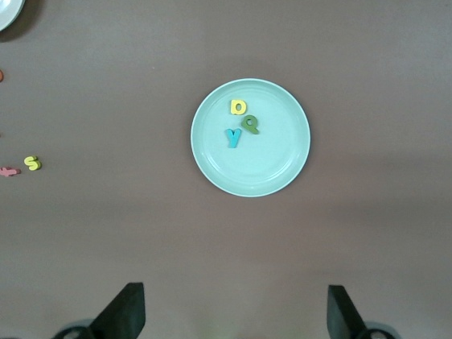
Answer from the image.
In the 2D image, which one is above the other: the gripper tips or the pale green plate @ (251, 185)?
the pale green plate @ (251, 185)
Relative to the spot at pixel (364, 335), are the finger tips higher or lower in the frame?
higher
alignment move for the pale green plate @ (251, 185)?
0.0cm to the right / 0.1cm up
